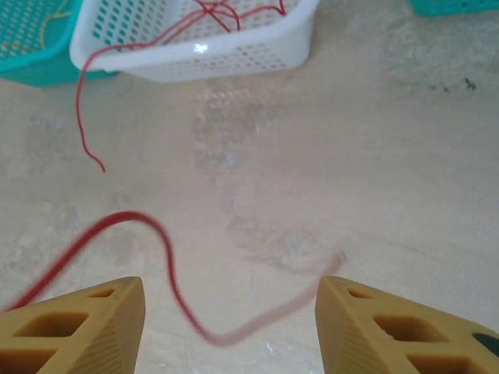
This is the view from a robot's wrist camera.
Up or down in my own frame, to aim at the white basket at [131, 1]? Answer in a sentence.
For the fingers to point right at the white basket at [131, 1], the wrist-cam view says move up.
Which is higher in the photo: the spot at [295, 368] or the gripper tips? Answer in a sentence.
In the photo, the gripper tips appear higher than the spot at [295, 368].
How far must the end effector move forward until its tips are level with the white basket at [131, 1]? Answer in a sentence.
Counting only the direction the gripper points, the white basket at [131, 1] is ahead of the jaw tips by 0.384 meters.
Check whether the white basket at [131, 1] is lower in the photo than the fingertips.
No.
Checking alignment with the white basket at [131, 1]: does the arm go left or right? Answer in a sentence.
Compared with the jaws, the white basket at [131, 1] is off to the left.
